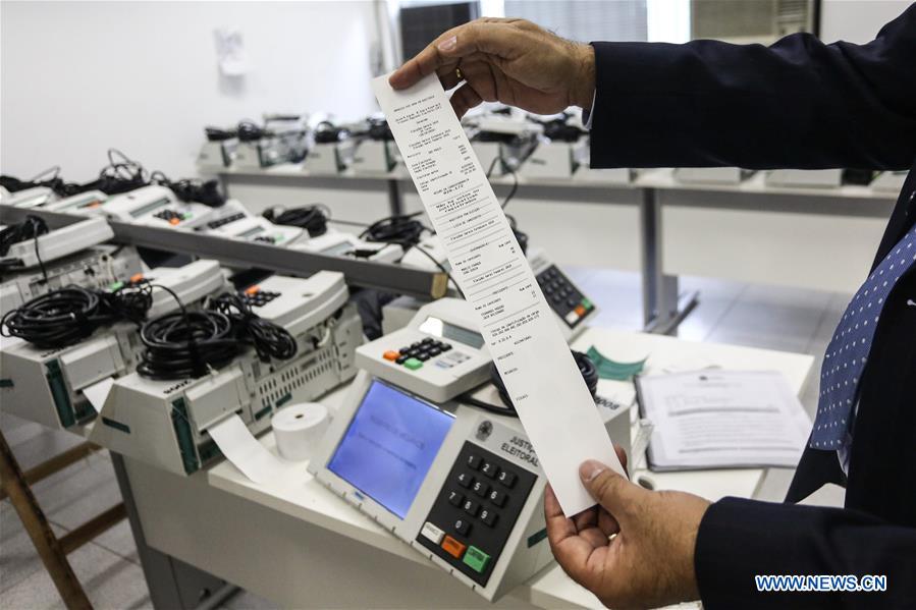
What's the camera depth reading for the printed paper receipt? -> 1.03 metres
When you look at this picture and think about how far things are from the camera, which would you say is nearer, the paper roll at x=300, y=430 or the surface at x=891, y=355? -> The surface at x=891, y=355
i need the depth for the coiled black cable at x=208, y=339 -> 1.42 metres
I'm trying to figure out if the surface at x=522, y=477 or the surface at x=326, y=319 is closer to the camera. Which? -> The surface at x=522, y=477
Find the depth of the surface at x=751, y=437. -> 1.40 metres
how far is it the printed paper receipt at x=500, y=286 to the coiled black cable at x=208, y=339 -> 0.53 metres
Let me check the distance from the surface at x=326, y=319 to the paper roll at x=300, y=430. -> 0.20 metres
